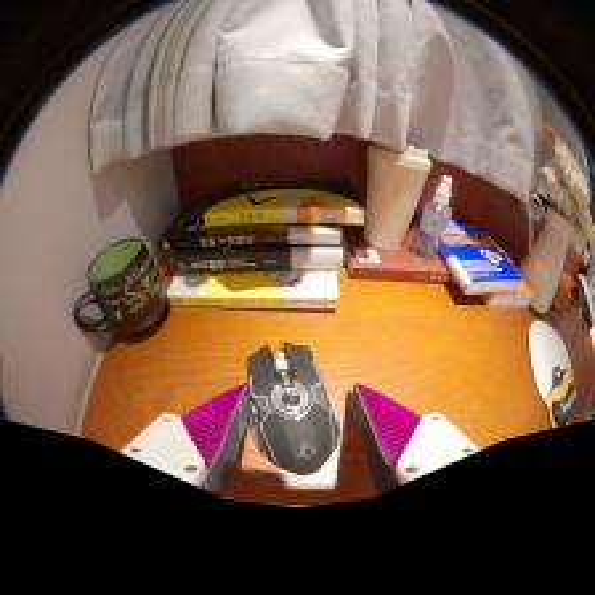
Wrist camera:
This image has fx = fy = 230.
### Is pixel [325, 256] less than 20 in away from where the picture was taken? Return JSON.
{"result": true}

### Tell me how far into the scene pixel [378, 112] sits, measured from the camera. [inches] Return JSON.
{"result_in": 6.4}

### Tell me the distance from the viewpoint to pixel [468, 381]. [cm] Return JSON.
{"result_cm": 19.8}

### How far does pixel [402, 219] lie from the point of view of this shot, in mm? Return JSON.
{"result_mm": 292}

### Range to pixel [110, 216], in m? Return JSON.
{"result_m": 0.216}

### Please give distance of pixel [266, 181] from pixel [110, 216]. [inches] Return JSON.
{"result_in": 10.5}

